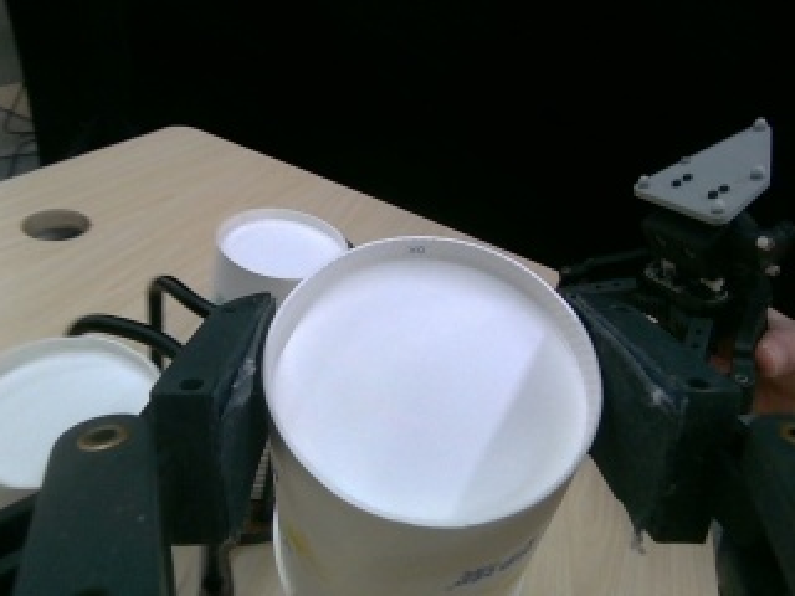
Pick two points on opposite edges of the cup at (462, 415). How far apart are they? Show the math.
Physical span ≈ 4.7 cm
Opposite edges: (272, 415), (599, 415)
Span in the image = 599 − 272 = 327 px
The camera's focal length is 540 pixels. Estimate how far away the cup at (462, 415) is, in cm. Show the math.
Depth = focal length × physical span / span in the image = 540 × 4.7 / 327 = 7.8 cm
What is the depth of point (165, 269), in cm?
41.7
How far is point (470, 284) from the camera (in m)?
0.093
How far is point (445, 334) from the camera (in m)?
0.088
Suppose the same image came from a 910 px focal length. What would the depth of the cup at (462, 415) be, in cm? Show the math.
Depth = focal length × physical span / span in the image = 910 × 4.7 / 327 = 13.1 cm
